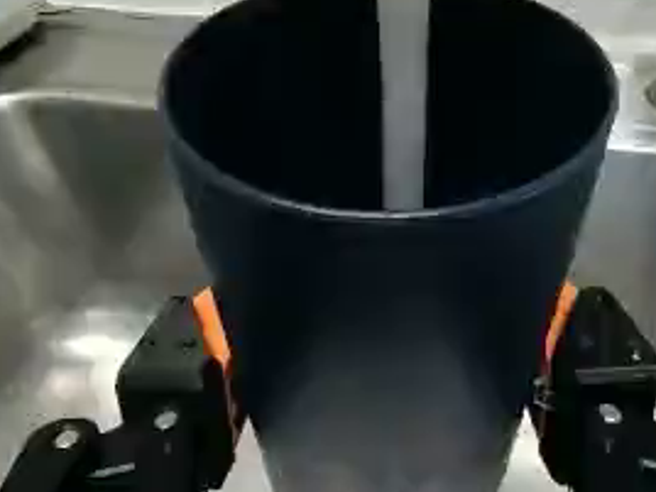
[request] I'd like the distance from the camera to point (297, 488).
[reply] ~143 mm
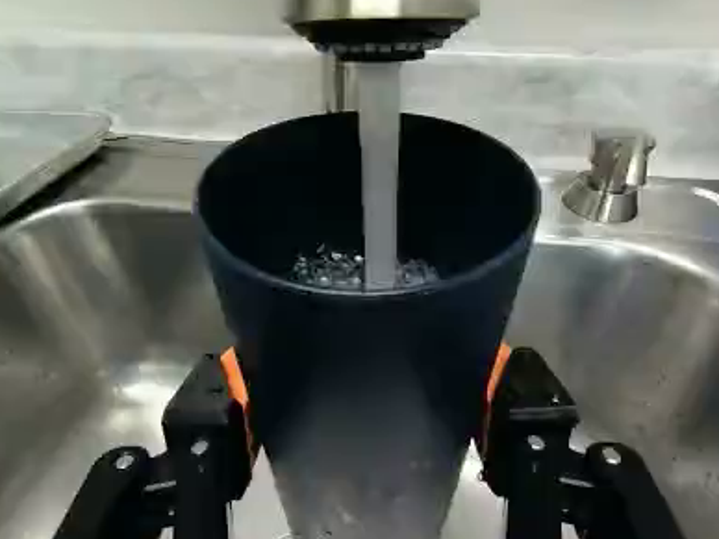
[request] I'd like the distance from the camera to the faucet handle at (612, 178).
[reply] ~319 mm
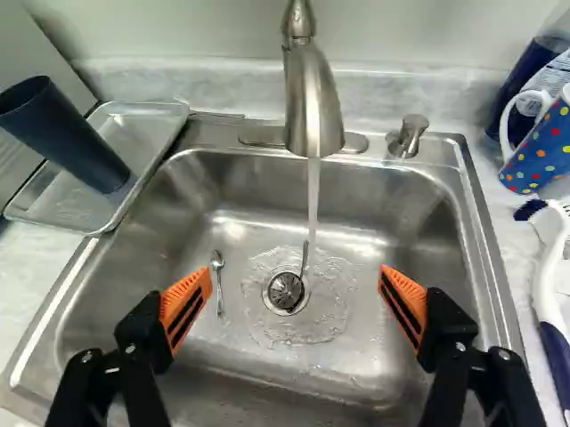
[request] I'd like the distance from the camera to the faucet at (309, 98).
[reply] ~166 mm
